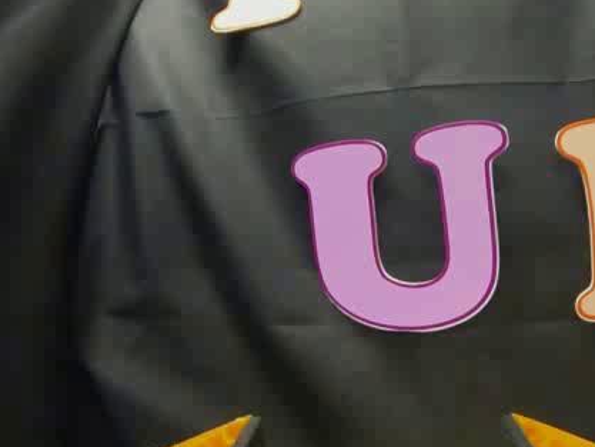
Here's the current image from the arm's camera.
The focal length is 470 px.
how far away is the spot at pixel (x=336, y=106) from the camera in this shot Around 63.2 cm.
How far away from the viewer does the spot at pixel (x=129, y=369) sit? Its depth is about 70.7 cm.
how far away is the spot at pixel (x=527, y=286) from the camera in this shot Roughly 52.7 cm from the viewpoint.
